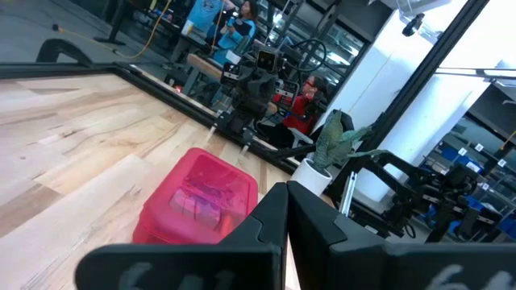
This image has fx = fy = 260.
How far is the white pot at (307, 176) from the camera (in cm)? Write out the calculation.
Actual size ≈ 9.2 cm
Edges: (298, 168), (326, 186)
Size in the image = √((326 - 298)² + (186 - 168)²) = 33 px
Distance from the camera = focal length · actual size / size in the image = 260 · 9.2 / 33 = 72.5 cm
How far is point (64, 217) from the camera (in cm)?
27.3
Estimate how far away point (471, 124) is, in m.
3.860
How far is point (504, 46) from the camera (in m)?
3.233
